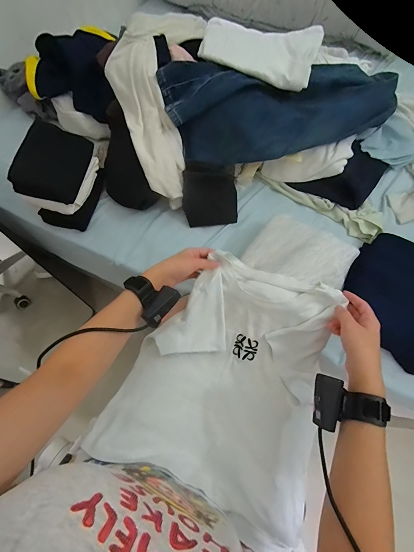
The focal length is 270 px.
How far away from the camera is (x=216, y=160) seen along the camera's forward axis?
2.139 ft

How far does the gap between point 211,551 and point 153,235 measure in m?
0.57

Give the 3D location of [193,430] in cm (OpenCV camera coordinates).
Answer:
(-2.5, 27.5, 48.5)

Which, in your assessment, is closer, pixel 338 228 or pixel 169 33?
pixel 338 228

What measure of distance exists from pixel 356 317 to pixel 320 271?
100mm

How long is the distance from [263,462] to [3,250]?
2.01 m

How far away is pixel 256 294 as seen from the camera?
509 millimetres

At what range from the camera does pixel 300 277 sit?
498 millimetres

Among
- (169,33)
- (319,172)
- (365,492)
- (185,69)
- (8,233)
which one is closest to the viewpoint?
(365,492)

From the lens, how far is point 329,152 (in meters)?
0.66

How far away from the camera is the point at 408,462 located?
140.0 cm

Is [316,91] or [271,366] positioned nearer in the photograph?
[271,366]

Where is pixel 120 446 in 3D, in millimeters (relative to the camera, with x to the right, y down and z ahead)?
(-146, 289, 463)

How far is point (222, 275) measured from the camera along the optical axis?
1.758 feet

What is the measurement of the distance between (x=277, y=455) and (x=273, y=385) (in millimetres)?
110

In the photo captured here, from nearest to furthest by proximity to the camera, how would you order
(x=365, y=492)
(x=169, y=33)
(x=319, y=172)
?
(x=365, y=492), (x=319, y=172), (x=169, y=33)

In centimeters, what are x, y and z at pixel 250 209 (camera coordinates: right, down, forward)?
(11.2, -17.1, 70.6)

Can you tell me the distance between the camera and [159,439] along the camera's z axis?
0.47 metres

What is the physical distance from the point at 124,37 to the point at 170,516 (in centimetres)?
85.3

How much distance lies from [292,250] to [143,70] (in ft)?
1.71

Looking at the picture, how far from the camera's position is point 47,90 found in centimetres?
72.8

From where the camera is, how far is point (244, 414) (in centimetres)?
49.3

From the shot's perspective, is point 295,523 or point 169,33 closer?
point 295,523
